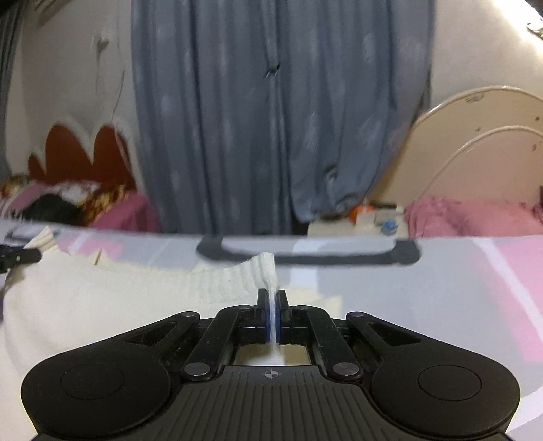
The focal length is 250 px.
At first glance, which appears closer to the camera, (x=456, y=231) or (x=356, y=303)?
(x=356, y=303)

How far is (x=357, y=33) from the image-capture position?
2.247 ft

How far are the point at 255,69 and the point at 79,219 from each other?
100.0cm

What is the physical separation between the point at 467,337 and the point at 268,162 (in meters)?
1.004

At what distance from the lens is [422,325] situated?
14.7 centimetres

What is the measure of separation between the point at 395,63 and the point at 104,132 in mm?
1465

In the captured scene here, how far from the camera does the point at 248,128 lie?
99.8cm

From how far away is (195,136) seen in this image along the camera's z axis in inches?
39.55

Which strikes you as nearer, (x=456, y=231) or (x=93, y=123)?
(x=456, y=231)

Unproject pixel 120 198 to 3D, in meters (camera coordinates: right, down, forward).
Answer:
(-0.830, -0.202, 1.178)

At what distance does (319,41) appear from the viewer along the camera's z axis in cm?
73.1

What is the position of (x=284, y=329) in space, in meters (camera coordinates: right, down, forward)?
(0.005, 0.037, 0.095)

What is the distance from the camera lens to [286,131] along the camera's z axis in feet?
3.139

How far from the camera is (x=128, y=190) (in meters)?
1.239

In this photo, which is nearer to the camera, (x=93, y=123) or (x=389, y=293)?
(x=389, y=293)

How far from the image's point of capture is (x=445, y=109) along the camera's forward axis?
2.538 feet

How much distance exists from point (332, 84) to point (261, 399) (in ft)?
3.201

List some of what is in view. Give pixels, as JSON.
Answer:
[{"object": "sweater", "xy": [119, 295]}]
